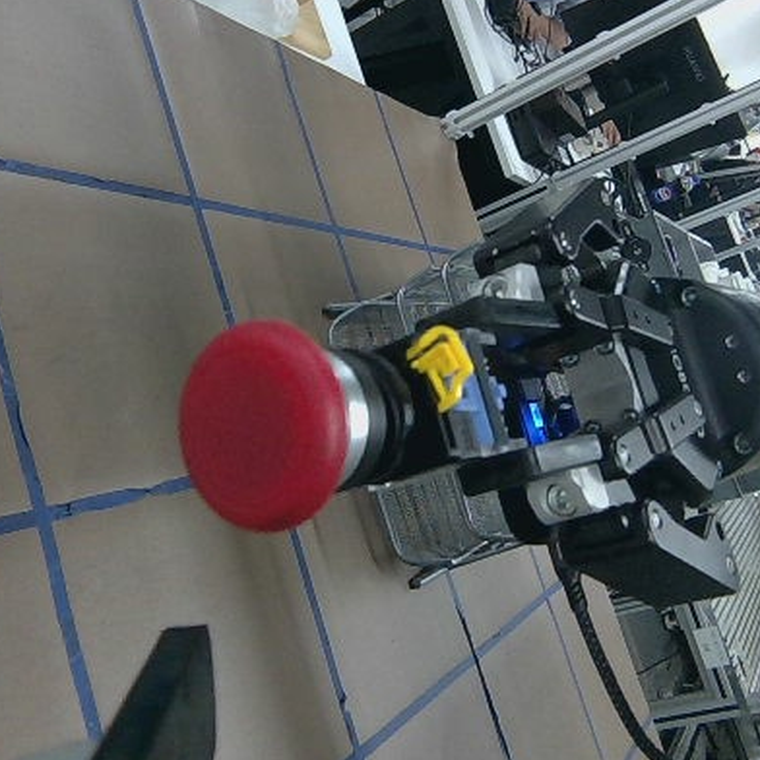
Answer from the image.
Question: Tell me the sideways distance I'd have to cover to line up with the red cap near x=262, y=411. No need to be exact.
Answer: From here, 5 cm to the left.

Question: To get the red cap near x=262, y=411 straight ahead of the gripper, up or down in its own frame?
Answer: Shift up.

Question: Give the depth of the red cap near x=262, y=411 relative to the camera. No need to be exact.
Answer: I'd estimate 20 cm.

